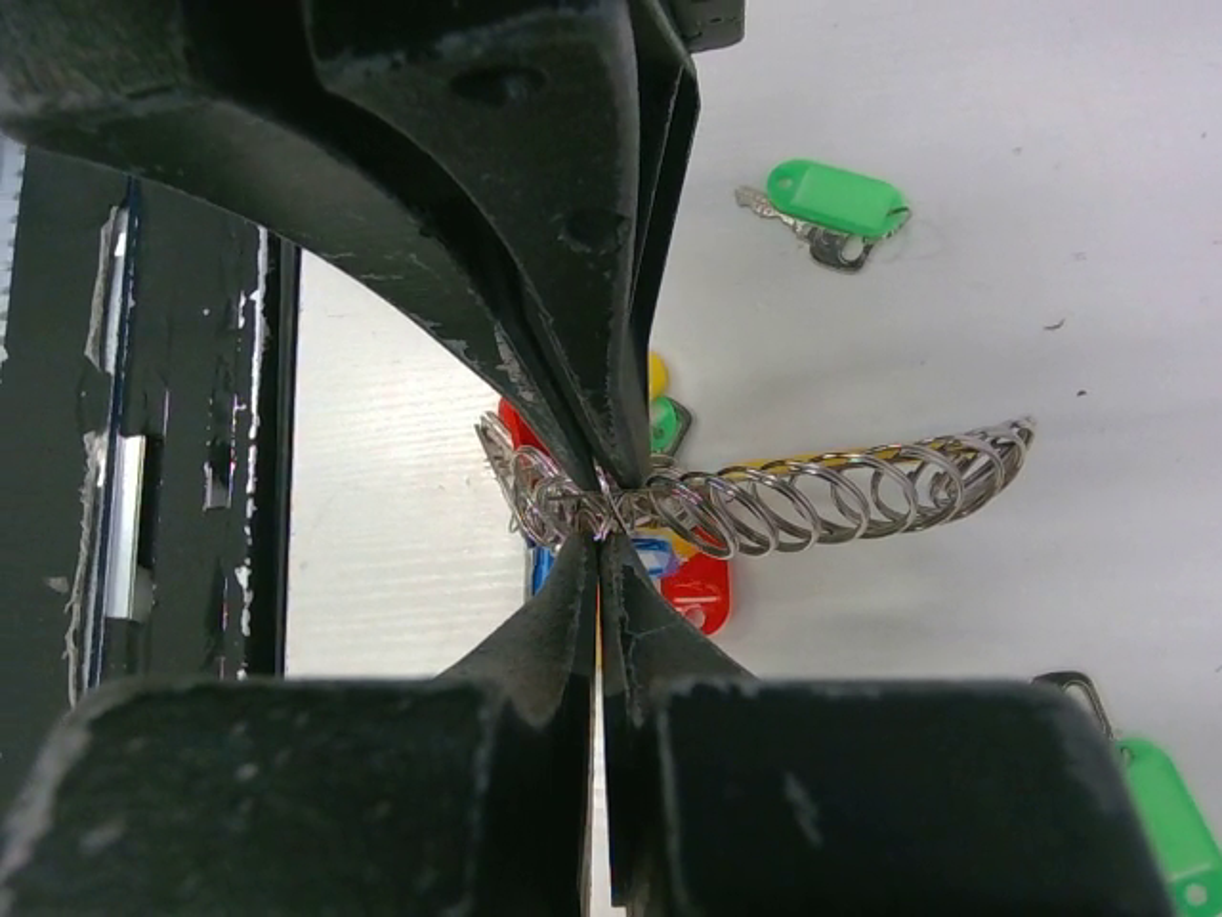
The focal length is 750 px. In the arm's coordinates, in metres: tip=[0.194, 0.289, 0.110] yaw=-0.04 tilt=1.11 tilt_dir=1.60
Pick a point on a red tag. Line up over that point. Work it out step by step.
Red tag: at (697, 587)
Where the gripper would land: (646, 577)
Error right in the picture ≈ 0.017 m
Error up in the picture ≈ -0.003 m
Picture right, in the arm's axes = (cos(yaw), sin(yaw)) = (cos(-0.04), sin(-0.04)) = (0.999, -0.040)
Picture up, in the arm's axes = (-sin(yaw), cos(yaw)) = (0.040, 0.999)
Move = error right · picture right + error up · picture up = 0.017 · (0.999, -0.040) + (-0.003) · (0.040, 0.999) = (0.017, -0.004) m
Goal = tip + move = (0.194, 0.289) + (0.017, -0.004) = (0.211, 0.285) m
Distance to move = √(0.017² + (-0.004)²) = 0.017 m
Lined up before moving (within 0.02 m)? 0.017 < 0.02, so yes
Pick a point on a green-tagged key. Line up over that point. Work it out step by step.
Green-tagged key: at (837, 209)
Where the gripper would land: (646, 577)
Error right in the picture ≈ 0.069 m
Error up in the picture ≈ 0.123 m
Picture right, in the arm's axes = (cos(yaw), sin(yaw)) = (cos(-0.04), sin(-0.04)) = (0.999, -0.040)
Picture up, in the arm's axes = (-sin(yaw), cos(yaw)) = (0.040, 0.999)
Move = error right · picture right + error up · picture up = 0.069 · (0.999, -0.040) + 0.123 · (0.040, 0.999) = (0.074, 0.120) m
Goal = tip + move = (0.194, 0.289) + (0.074, 0.120) = (0.268, 0.409) m
Distance to move = √(0.074² + 0.120²) = 0.141 m
Lined up before moving (within 0.02 m)? 0.141 ≥ 0.02, so no
